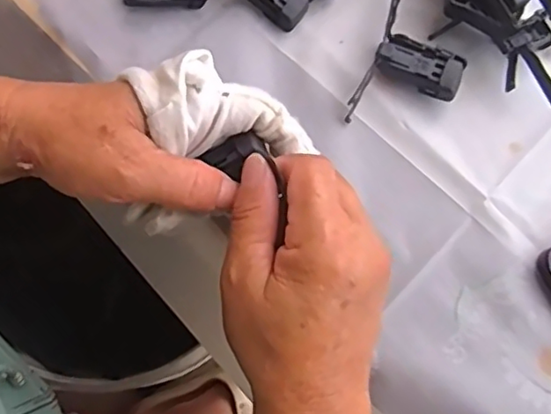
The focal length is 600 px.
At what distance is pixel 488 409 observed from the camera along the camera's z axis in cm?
31.0

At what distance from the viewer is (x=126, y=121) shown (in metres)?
0.256

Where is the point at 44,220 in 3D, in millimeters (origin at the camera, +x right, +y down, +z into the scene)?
(-181, 9, 463)

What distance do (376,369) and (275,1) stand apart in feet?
0.678

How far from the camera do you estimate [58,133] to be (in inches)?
10.06

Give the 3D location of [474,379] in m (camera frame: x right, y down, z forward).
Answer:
(0.098, 0.084, 0.313)

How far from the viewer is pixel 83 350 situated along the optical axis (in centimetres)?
47.6

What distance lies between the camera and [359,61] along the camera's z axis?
13.58 inches

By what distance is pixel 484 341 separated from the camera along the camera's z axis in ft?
1.051

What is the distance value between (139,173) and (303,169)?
0.231 feet

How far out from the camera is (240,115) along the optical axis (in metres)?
0.279

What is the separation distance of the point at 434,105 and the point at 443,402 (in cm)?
15.9

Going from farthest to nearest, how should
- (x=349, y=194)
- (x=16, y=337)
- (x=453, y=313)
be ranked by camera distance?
(x=16, y=337) > (x=453, y=313) > (x=349, y=194)

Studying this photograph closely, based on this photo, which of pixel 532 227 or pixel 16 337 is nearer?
pixel 532 227

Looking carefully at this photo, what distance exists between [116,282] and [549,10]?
0.357 metres

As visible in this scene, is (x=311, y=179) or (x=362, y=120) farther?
(x=362, y=120)

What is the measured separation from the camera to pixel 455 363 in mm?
315

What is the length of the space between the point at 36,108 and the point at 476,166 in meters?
0.232

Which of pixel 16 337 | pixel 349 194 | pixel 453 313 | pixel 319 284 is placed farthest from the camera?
pixel 16 337

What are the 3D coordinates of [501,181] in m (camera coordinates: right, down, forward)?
(0.123, -0.015, 0.336)

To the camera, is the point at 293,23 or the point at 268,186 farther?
the point at 293,23

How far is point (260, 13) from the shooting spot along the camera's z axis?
34.8 centimetres

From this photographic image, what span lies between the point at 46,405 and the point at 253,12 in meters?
0.259
